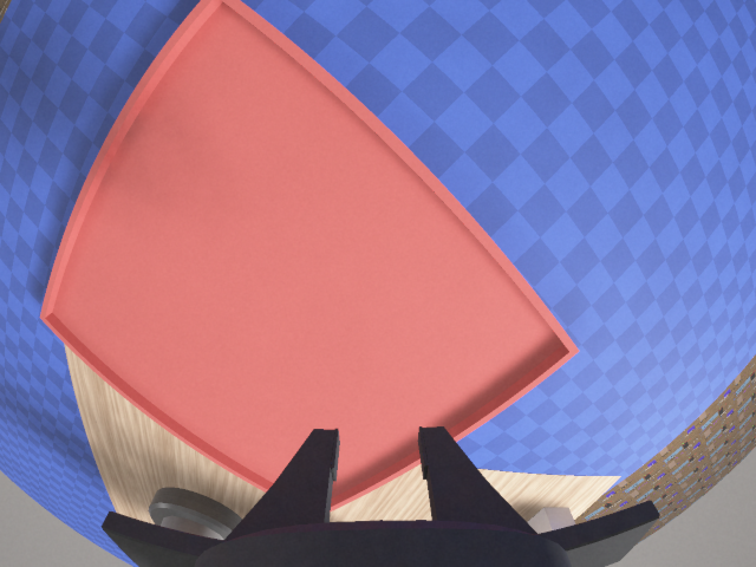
(1) How far must the jaws travel forward to reach the level of the cube?
Solution: about 0.062 m
(2) How far should the end effector advance along its axis to be level with point column 208, row 401?
Solution: about 0.067 m
(3) Report fingertip-to-tray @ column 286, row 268 range.
Solution: about 0.081 m
(4) How far does the hand need to go straight ahead to be even with point column 679, row 67?
Solution: about 0.063 m
(5) Quick one: lateral offset from the jaws to point column 210, row 311?
Solution: left by 0.079 m
